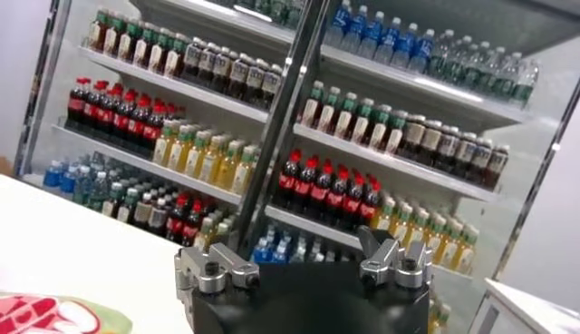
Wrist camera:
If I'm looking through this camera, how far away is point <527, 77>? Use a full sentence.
Point <527, 77> has a depth from the camera of 118.6 cm.
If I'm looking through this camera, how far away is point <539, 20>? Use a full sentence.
Point <539, 20> has a depth from the camera of 114.2 cm.
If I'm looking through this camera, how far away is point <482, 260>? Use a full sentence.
Point <482, 260> has a depth from the camera of 119.5 cm.
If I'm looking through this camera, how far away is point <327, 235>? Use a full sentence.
Point <327, 235> has a depth from the camera of 121.7 cm.
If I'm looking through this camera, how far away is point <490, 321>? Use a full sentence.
Point <490, 321> has a depth from the camera of 102.9 cm.
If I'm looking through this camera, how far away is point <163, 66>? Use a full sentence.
Point <163, 66> has a depth from the camera of 129.2 cm.
